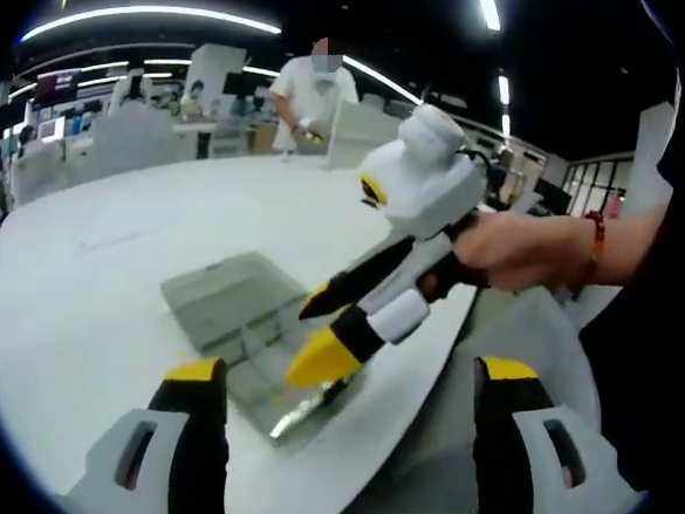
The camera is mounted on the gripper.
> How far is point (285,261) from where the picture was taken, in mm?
446
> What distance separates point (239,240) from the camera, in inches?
18.6
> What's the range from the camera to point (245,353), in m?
0.258
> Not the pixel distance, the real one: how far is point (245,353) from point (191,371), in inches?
7.7
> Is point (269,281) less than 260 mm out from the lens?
nope
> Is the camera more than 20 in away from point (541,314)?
nope
